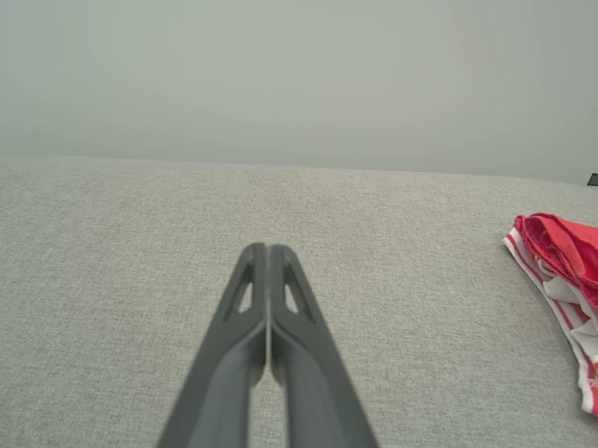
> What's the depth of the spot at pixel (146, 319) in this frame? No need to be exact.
About 280 millimeters.
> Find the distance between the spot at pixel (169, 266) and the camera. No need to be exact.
About 323 millimeters.
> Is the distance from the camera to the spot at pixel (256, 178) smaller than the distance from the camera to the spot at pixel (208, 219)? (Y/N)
N.
